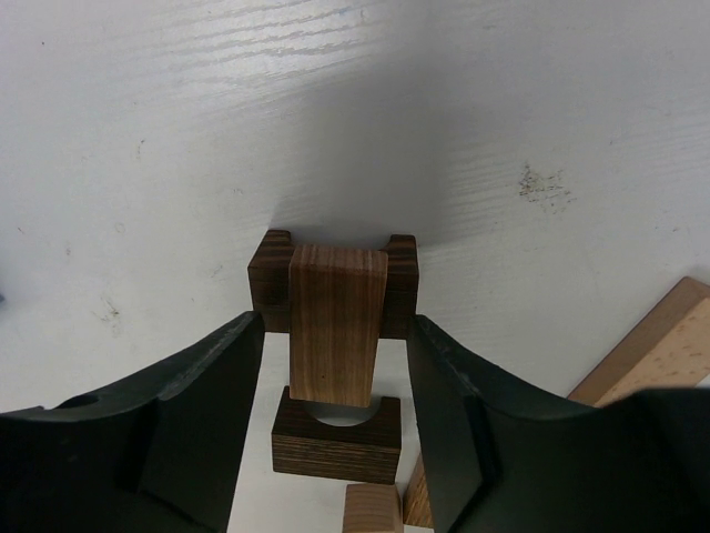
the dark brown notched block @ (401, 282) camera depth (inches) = 5.9
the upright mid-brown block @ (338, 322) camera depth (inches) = 5.6
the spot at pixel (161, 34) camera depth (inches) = 5.6
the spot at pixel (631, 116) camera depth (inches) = 5.6
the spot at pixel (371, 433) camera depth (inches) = 7.9
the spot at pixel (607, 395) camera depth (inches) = 7.5
